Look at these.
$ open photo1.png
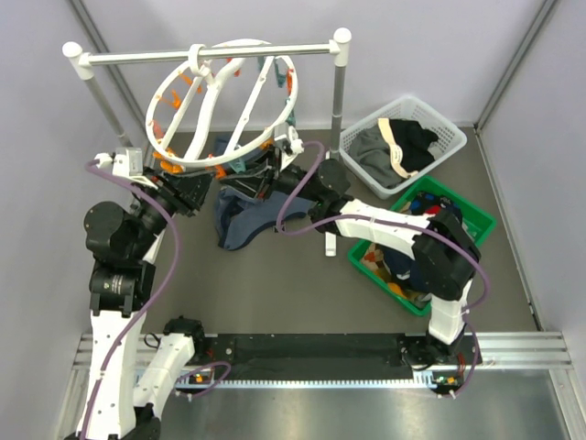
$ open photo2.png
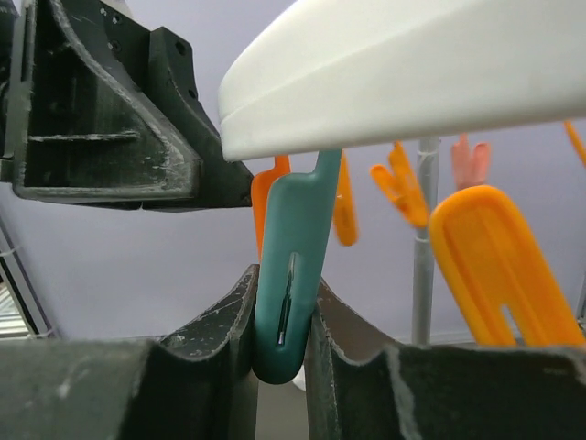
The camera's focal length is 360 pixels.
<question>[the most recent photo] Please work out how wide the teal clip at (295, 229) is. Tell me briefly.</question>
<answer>Around 1.6 cm, I'd say.</answer>
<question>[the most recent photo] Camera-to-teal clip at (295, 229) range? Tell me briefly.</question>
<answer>I'd estimate 9.4 cm.</answer>
